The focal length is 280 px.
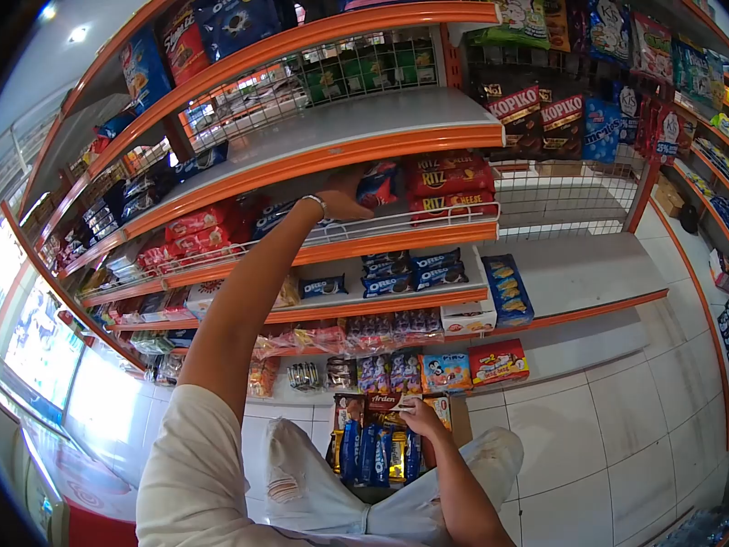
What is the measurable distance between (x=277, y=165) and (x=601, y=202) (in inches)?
44.86

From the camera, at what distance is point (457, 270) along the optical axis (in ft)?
2.095

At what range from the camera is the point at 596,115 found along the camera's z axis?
0.434 meters

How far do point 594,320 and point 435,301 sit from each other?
63.7cm

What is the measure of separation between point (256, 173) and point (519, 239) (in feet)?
3.185

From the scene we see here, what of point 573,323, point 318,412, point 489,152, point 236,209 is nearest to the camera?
point 489,152

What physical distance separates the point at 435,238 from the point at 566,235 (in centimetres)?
82.9

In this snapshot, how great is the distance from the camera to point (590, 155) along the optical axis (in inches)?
19.83

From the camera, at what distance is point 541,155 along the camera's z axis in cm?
51.9

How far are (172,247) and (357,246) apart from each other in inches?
18.82

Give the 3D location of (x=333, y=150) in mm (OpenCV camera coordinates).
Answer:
(-51, -190, 404)

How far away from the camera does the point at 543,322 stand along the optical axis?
74.0 centimetres

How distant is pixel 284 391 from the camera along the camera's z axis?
107.0 cm

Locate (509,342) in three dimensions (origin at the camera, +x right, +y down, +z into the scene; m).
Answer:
(0.548, 0.263, 0.943)

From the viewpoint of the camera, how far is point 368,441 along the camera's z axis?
25.50 inches

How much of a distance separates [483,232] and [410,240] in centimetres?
14.6

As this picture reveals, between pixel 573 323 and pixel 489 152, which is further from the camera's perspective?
pixel 573 323

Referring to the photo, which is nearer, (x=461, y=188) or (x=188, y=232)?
(x=461, y=188)

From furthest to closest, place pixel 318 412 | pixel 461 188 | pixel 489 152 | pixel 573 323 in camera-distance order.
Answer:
pixel 318 412, pixel 573 323, pixel 489 152, pixel 461 188

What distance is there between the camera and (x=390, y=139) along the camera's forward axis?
15.27 inches

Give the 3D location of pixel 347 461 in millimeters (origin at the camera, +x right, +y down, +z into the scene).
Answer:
(-54, 484, 605)

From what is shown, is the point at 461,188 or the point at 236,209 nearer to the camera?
the point at 461,188

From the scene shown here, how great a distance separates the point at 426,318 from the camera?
806 millimetres
